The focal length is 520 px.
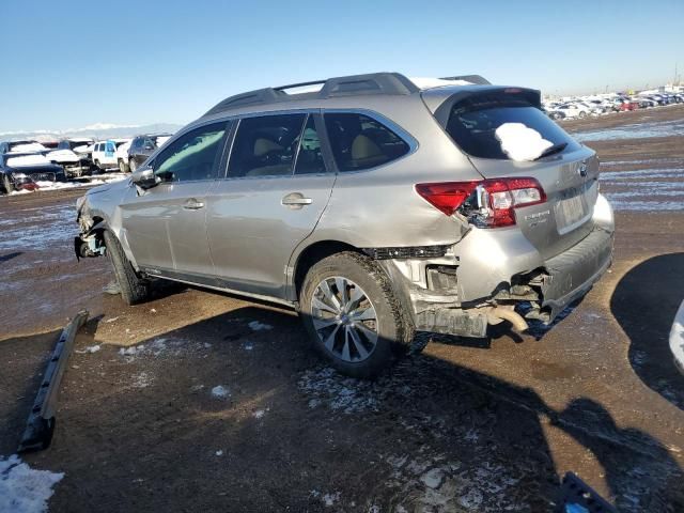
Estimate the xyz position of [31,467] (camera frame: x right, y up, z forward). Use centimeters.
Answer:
(-173, -118, 288)

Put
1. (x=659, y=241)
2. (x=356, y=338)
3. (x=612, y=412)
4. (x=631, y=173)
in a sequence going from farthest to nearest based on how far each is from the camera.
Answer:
1. (x=631, y=173)
2. (x=659, y=241)
3. (x=356, y=338)
4. (x=612, y=412)

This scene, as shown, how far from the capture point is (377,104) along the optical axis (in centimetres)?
340

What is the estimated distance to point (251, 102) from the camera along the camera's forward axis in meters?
4.28

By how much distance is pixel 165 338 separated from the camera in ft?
15.2

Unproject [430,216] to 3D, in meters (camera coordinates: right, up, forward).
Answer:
(0.51, 0.23, 2.99)

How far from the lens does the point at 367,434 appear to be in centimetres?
295

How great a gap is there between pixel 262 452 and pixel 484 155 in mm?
2130

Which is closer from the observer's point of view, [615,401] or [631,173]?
[615,401]

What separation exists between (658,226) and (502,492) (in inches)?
238

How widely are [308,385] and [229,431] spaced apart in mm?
658

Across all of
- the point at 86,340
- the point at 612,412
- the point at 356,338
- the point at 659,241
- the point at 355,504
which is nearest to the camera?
the point at 355,504

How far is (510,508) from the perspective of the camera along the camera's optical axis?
2293 millimetres

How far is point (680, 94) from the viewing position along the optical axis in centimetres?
7406

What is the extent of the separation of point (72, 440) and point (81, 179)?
79.8ft

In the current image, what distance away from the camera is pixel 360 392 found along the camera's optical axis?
3.41m

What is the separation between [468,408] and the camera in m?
3.11

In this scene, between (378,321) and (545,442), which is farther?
(378,321)

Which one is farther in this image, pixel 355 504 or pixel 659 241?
pixel 659 241

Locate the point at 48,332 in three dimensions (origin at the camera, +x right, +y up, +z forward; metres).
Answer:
(-2.84, -0.74, 5.00)

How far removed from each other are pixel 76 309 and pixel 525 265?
4.82m

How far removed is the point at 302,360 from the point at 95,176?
24.8m

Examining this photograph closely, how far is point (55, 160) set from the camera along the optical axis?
2412 centimetres
